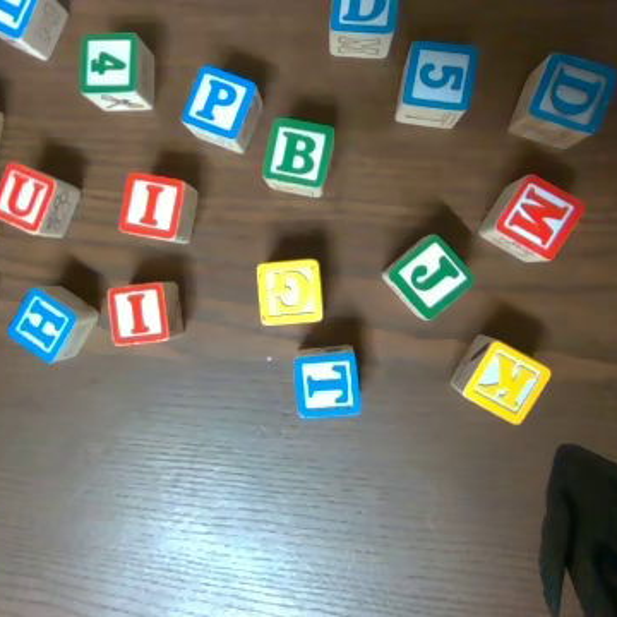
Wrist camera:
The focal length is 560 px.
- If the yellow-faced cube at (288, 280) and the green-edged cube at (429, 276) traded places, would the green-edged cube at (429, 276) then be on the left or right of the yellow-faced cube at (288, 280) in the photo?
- Left.
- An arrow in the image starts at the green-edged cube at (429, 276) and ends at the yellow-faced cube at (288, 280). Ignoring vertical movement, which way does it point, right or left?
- Left.
